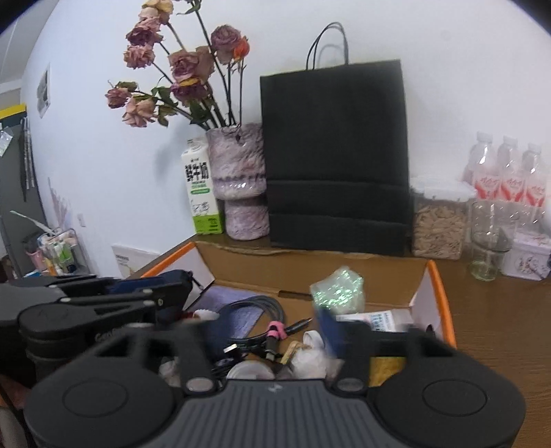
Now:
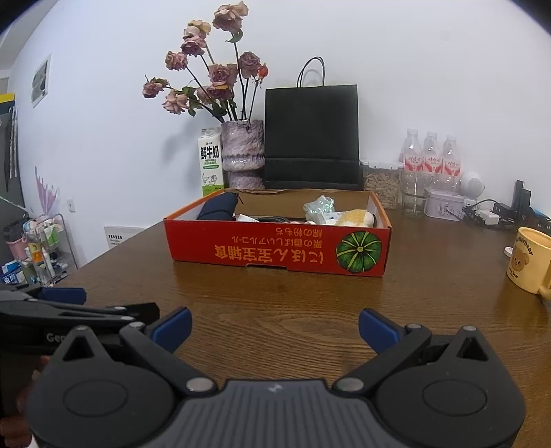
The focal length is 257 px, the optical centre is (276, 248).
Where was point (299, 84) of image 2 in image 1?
[310, 66]
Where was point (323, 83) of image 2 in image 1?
[346, 61]
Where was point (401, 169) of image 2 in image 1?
[472, 201]
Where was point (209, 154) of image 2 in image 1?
[196, 174]
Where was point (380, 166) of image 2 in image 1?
[442, 196]
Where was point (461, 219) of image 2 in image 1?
[544, 278]
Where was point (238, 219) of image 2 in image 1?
hidden
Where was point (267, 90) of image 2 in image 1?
[262, 78]
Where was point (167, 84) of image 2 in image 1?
[136, 88]
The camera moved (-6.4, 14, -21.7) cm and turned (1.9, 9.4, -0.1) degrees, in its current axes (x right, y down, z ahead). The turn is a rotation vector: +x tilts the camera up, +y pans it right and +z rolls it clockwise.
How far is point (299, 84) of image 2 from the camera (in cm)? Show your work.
In image 1: (310, 66)
Lens distortion: too large to triangulate
Depth by eye ≈ 64.6 cm
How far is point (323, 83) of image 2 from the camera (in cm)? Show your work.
In image 1: (346, 61)
Lens distortion: too large to triangulate
Depth by eye ≈ 63.6 cm
